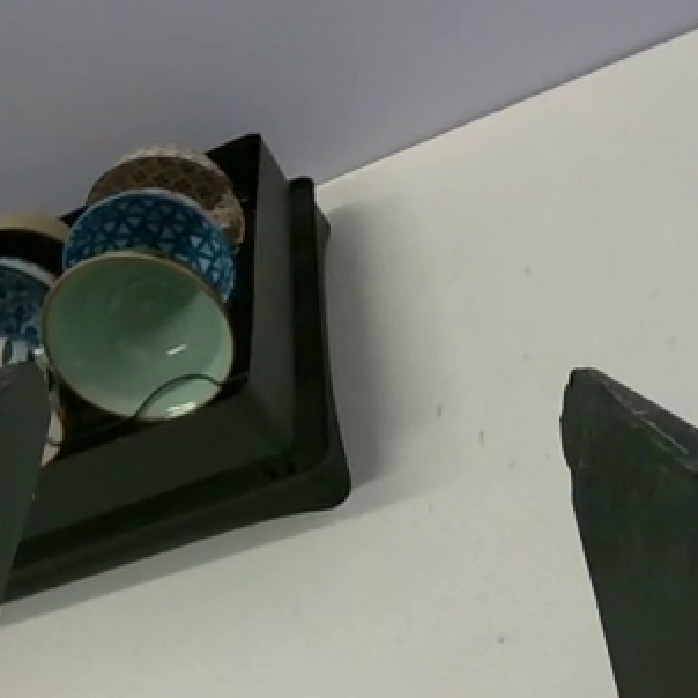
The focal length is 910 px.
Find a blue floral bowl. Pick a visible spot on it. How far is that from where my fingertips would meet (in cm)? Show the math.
Where the fingertips would meet: at (297, 389), depth ≈ 14.9 cm
Blue floral bowl: at (151, 220), depth ≈ 58.7 cm
Ahead = object depth − fingertip depth = 58.7 − 14.9 = 43.8 cm
Right of the fingertips ≈ -11.0 cm
Down from the fingertips ≈ -5.4 cm
Straight-line distance = √(ahead² + right² + down²) = √(43.8² + (-11.0)² + (-5.4)²) = 45.5 cm
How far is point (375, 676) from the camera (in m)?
0.454
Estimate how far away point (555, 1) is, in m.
0.707
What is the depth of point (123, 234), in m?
0.588
